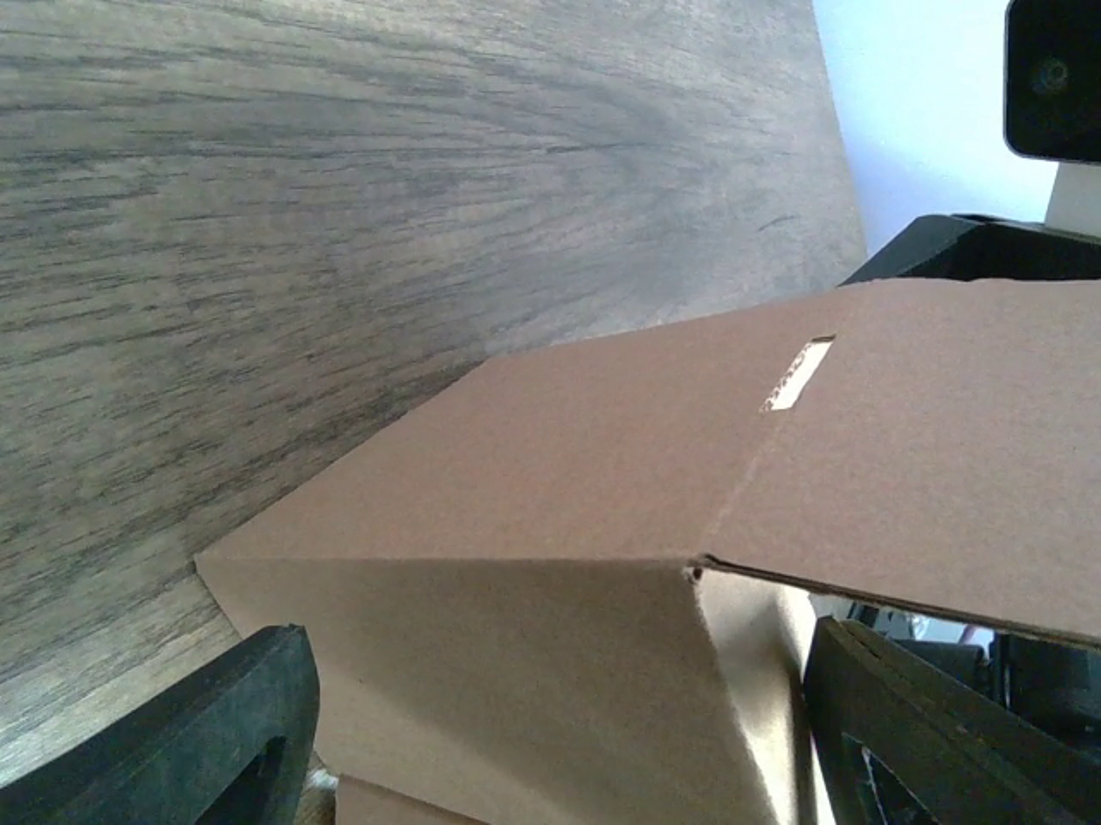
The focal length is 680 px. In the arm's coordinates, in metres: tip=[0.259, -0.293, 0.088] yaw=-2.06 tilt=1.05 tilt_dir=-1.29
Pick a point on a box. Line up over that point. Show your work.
Box: at (568, 516)
Going straight down, the gripper lands at: (561, 663)
Gap right in the image ≈ -0.010 m
Gap up in the image ≈ 0.019 m
Image right, in the arm's axes = (cos(yaw), sin(yaw)) = (cos(-2.06), sin(-2.06)) = (-0.470, -0.883)
Image up, in the arm's axes = (-sin(yaw), cos(yaw)) = (0.883, -0.470)
Move = gap right × image right + gap up × image up = -0.010 × (-0.470, -0.883) + 0.019 × (0.883, -0.470) = (0.021, 0.000) m
Goal = tip + move = (0.259, -0.293) + (0.021, 0.000) = (0.280, -0.293) m
Distance to move = √(0.021² + 0.000²) = 0.021 m
Lined up already (within 0.02 m)? 0.021 ≥ 0.02, so no
